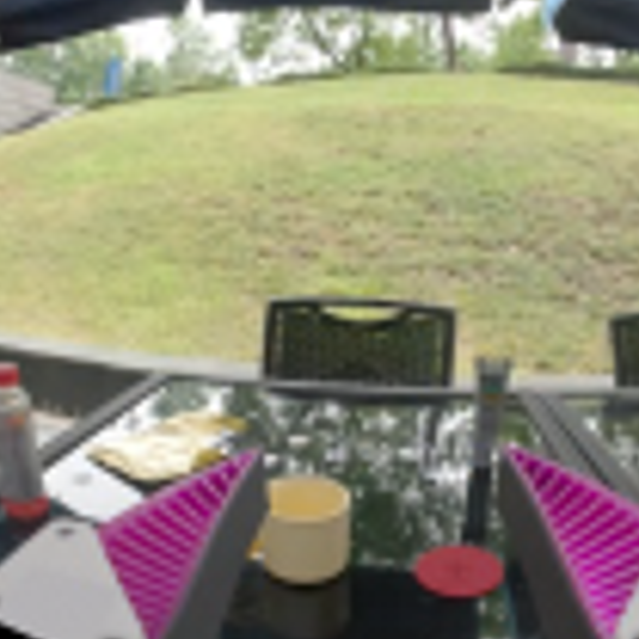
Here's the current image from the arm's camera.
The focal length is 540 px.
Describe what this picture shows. A gripper with pink ribbed fingers is over a reflective outdoor table holding a pale yellow cup, a flat red object and a bottle, with a dark chair and a grassy slope beyond.
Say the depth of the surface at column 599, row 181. It's roughly 4.14 metres from the lens.
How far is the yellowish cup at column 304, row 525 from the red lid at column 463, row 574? I'd say 0.17 metres.
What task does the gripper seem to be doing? It seems to be approaching a pale yellow cup on the table, perhaps to pick it up.
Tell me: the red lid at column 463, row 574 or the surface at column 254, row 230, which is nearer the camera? It's the red lid at column 463, row 574.
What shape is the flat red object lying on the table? Round, like a disc
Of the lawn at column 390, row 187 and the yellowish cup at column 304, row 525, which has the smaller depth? That's the yellowish cup.
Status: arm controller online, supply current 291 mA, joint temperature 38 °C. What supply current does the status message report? 291 mA
